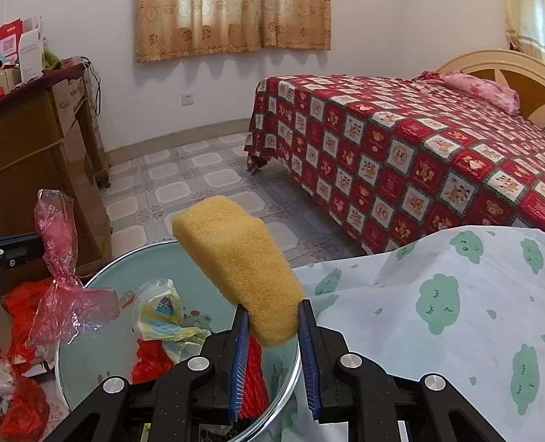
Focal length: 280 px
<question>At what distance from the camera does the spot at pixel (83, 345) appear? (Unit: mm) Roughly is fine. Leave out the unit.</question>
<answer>208</answer>
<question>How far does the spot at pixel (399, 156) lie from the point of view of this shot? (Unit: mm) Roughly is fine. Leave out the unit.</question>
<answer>681</answer>
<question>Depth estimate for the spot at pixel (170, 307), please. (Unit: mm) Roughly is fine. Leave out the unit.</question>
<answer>279</answer>
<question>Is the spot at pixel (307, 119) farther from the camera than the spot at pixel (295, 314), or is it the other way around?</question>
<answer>spot at pixel (307, 119)</answer>
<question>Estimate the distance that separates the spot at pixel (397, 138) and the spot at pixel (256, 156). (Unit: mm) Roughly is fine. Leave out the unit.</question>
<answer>952</answer>
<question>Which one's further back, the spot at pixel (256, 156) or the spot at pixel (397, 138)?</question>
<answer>spot at pixel (256, 156)</answer>
